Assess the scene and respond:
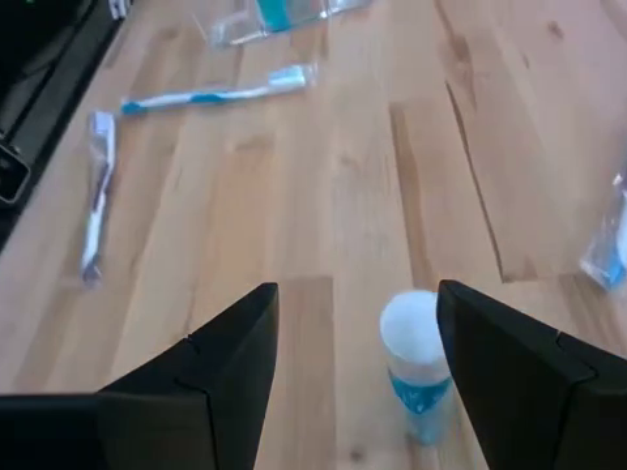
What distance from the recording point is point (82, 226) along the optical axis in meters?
0.333

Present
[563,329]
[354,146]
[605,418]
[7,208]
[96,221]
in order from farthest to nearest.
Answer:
[7,208]
[96,221]
[354,146]
[563,329]
[605,418]

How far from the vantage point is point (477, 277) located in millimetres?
216

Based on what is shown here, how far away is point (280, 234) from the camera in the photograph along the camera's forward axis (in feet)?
0.889

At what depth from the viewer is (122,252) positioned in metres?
0.304

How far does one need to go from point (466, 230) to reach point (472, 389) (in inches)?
6.23

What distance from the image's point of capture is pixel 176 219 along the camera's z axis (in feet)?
1.009

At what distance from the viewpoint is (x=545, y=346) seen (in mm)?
69

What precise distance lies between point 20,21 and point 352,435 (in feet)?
11.125

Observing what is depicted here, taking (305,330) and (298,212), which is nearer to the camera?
(305,330)

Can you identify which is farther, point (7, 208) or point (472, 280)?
point (7, 208)

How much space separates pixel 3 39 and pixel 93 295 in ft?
10.069

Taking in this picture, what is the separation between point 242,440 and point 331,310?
15.7 cm

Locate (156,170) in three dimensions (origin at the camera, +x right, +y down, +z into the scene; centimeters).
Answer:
(-12.7, -5.2, 34.8)

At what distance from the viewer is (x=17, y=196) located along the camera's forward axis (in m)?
0.365

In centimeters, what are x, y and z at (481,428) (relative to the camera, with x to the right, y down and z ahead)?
(3.4, 3.9, 8.5)

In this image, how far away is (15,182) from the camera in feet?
1.202

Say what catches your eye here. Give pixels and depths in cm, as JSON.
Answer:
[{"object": "small teal-and-white tube", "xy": [417, 355], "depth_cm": 12.9}]
